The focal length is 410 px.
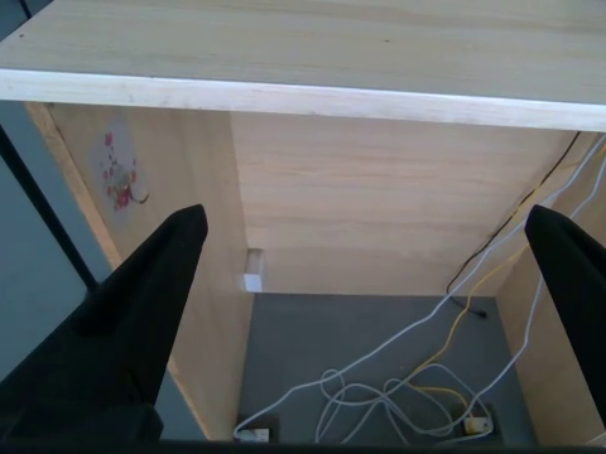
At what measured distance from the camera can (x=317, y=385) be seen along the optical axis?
1094 mm

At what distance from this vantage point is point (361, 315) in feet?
3.97

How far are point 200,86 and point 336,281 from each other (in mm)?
1027

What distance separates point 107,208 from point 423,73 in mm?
258

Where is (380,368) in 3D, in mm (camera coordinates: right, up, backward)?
(213, -385, -1116)

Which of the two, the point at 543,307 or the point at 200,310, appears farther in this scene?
the point at 543,307

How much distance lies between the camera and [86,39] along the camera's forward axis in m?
0.25

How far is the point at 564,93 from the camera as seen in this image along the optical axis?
0.726 feet

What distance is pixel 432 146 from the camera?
0.86m

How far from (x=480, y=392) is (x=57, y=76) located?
114.8 centimetres

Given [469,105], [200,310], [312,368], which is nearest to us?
[469,105]

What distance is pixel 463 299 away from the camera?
4.053 feet

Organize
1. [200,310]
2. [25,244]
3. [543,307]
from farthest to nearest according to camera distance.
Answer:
[25,244], [543,307], [200,310]

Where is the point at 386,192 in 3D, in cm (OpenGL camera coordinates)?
(19.7, 7.9, -95.7)

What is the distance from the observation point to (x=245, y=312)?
3.644 ft

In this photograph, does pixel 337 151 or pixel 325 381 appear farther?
pixel 325 381

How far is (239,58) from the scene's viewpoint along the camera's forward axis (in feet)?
0.78

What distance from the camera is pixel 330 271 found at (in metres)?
1.17

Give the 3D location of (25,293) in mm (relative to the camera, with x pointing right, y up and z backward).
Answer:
(-771, -187, -1247)

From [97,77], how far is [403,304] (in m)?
1.13

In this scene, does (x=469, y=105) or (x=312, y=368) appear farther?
(x=312, y=368)

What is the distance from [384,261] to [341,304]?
0.656 feet

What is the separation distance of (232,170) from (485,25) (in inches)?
24.70
